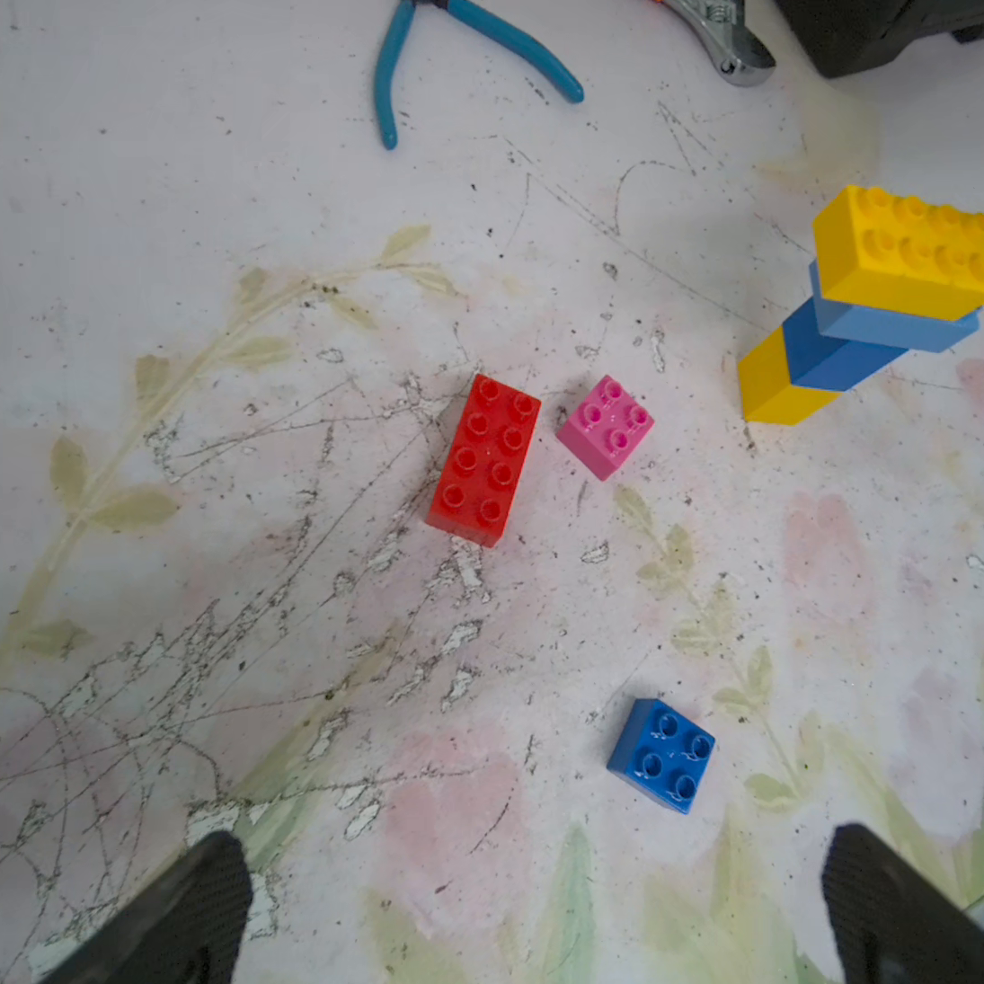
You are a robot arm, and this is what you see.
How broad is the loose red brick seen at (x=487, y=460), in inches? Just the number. 1.2
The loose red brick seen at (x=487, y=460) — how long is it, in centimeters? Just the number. 6.7
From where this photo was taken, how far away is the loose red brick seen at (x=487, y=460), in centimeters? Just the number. 25.7
